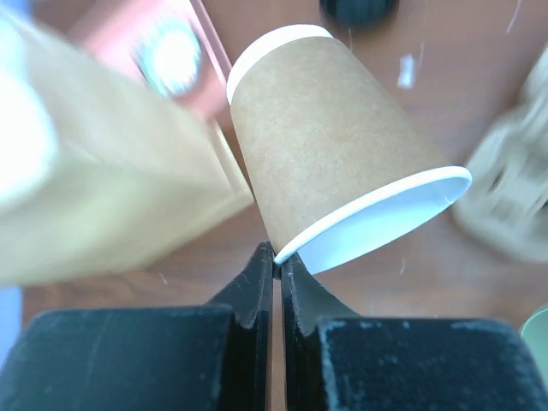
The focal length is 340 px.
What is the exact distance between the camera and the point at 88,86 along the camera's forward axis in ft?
0.83

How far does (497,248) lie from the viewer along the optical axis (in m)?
0.35

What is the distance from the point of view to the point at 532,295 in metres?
0.34

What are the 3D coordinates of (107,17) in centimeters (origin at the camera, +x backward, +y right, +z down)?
(-55.3, -28.8, -32.1)

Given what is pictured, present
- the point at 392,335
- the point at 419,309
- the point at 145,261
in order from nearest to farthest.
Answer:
the point at 392,335 → the point at 419,309 → the point at 145,261

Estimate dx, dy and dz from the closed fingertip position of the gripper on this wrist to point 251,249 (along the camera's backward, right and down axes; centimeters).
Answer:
(-30.3, -3.8, 3.4)

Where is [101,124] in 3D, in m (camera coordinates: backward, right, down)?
(-0.244, -0.131, -0.063)

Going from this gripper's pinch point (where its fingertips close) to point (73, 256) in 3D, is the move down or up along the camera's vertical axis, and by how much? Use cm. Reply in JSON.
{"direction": "down", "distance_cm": 2.7}

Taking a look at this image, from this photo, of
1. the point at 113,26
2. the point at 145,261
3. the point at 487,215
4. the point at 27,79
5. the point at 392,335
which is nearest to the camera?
the point at 392,335

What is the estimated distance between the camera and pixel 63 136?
20.8cm

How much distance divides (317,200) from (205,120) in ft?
1.23

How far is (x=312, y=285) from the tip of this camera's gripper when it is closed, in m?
0.05

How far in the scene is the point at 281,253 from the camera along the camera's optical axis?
121 mm

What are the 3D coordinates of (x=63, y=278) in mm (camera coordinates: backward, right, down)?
(-369, -241, 75)

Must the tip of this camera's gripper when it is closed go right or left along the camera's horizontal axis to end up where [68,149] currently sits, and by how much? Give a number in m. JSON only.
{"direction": "left", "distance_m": 0.130}

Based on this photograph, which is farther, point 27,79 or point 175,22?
point 175,22

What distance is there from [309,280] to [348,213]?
2.4cm

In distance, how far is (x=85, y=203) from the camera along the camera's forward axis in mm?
256

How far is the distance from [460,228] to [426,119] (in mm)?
129

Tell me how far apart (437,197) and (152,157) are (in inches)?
8.73

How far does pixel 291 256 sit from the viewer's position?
0.13m

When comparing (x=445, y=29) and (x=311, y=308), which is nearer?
(x=311, y=308)

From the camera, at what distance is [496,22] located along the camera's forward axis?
14.45 inches

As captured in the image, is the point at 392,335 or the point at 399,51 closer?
the point at 392,335

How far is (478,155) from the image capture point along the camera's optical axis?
29.9 cm

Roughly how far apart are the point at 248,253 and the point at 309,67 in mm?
342
